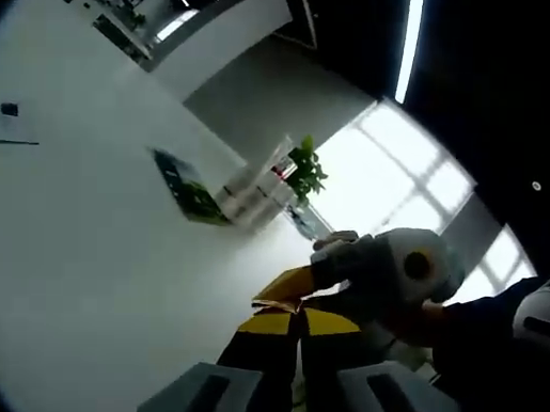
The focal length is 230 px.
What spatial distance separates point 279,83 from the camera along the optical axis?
2.864 m

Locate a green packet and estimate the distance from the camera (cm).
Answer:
[189,189], 34.0 cm

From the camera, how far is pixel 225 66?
10.472 ft

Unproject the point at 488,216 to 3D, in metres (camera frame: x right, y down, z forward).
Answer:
(2.580, 0.126, 1.827)

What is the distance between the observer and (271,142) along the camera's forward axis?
268.9cm

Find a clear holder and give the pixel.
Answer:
(258,191)

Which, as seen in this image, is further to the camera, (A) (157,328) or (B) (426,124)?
(B) (426,124)

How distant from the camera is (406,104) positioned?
2.371 m

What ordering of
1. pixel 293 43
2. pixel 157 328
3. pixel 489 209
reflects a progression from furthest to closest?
pixel 293 43 > pixel 489 209 > pixel 157 328

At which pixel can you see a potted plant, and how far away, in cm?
[304,164], 111.3 cm

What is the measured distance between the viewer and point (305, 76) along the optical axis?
2793 millimetres

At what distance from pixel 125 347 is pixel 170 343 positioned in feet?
0.117

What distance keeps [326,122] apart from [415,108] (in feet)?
4.108

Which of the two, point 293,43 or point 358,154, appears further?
point 293,43

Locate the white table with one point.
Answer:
(82, 258)

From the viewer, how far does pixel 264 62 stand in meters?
3.033

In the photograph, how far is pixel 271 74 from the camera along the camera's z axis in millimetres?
2935

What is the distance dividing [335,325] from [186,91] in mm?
3055

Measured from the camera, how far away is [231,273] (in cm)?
26.6

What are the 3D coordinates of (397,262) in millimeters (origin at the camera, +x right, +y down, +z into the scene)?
(105, 49, 170)

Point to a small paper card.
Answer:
(5, 119)

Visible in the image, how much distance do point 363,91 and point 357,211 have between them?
161.9cm
